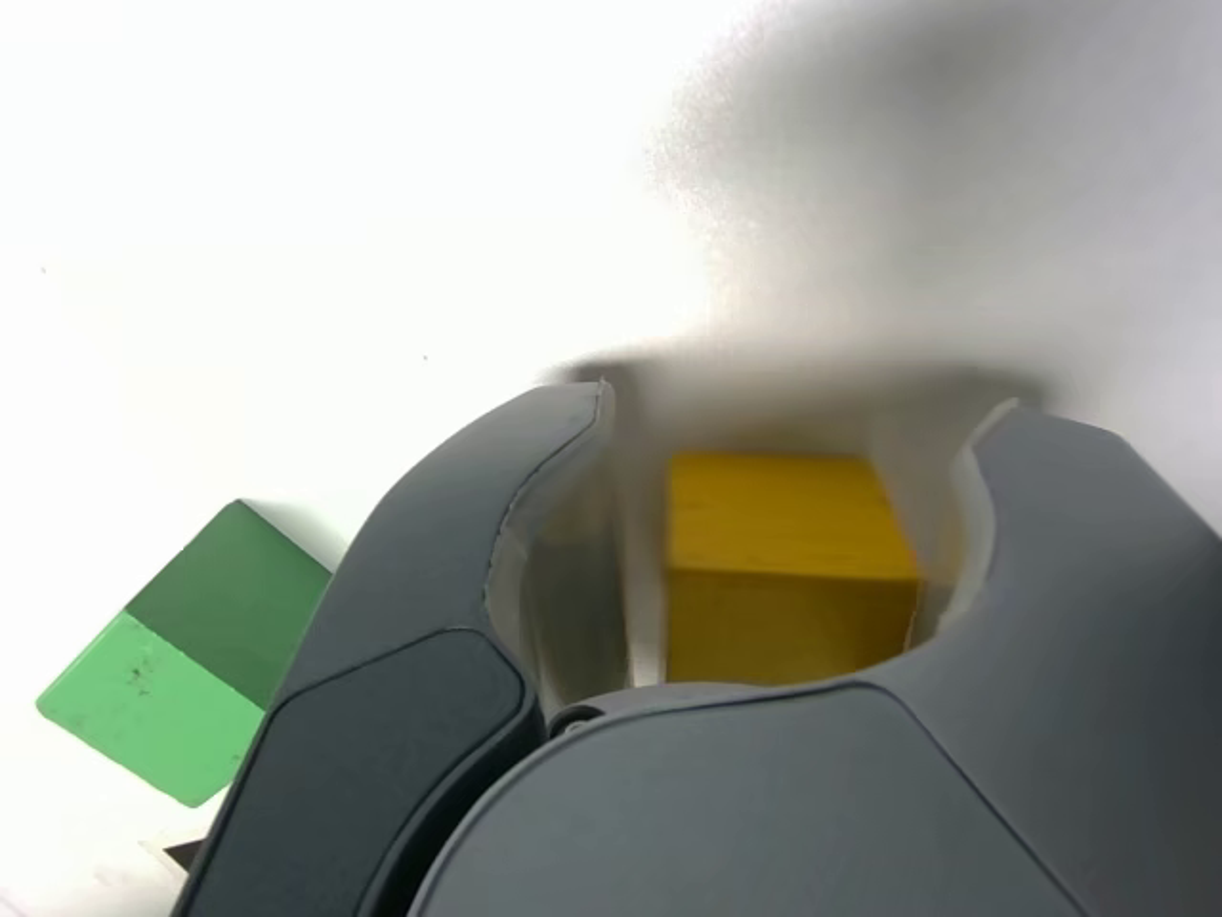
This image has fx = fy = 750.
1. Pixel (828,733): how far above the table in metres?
It's 0.094 meters up.
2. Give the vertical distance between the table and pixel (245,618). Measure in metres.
Its height is 0.025 meters.
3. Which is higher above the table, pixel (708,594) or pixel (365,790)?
It's pixel (365,790).
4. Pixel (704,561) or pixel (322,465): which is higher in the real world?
It's pixel (704,561).
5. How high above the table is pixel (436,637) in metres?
It's 0.081 meters up.
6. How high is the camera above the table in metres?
It's 0.136 meters up.
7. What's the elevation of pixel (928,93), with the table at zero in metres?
It's 0.000 meters up.
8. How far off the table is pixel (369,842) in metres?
It's 0.101 meters up.
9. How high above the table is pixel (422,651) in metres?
It's 0.083 meters up.
